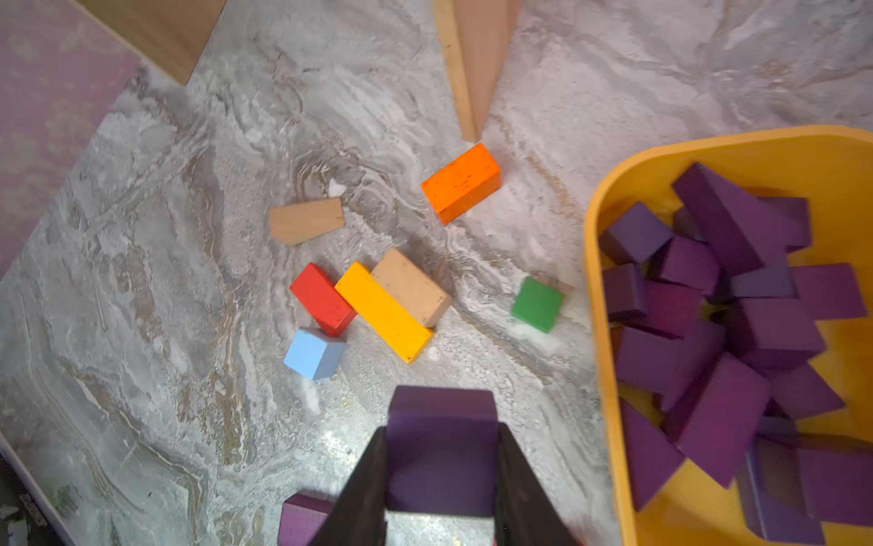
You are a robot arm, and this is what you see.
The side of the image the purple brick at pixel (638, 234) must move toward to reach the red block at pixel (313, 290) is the left.
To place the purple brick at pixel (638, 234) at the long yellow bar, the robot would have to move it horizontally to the left in the image.
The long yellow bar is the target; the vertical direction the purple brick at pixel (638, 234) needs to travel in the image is down.
